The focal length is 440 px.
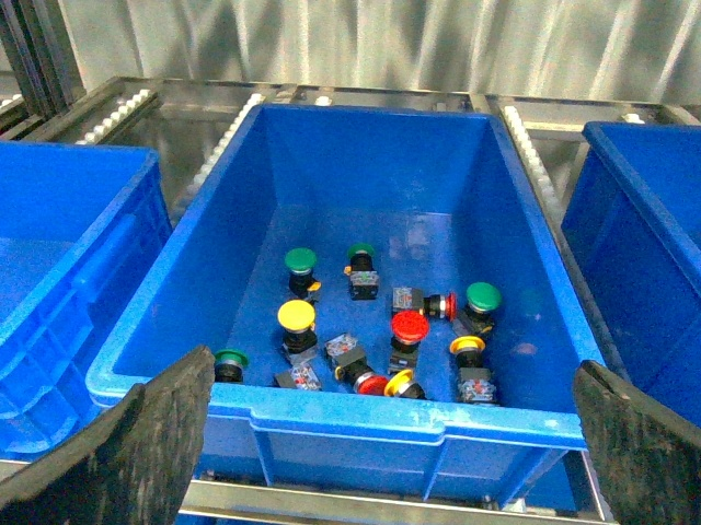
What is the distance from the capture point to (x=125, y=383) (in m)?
0.277

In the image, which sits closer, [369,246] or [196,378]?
[196,378]

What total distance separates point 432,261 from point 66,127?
802 mm

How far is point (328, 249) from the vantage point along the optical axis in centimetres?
65.1

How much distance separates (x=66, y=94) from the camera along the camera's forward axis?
950 millimetres

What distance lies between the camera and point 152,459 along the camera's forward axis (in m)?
0.076

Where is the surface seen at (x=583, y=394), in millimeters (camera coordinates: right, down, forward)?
(53, 28, 98)

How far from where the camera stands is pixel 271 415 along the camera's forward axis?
0.272m

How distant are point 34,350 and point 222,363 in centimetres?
15.6

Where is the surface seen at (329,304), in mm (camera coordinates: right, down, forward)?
(-27, 46, 560)

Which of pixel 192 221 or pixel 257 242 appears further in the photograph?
pixel 257 242

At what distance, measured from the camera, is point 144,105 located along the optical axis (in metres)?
0.975

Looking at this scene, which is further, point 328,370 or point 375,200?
point 375,200

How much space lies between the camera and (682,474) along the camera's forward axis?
0.071 m

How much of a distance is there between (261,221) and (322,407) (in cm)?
41.7

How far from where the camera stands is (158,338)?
0.345m

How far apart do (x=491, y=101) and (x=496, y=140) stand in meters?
0.480
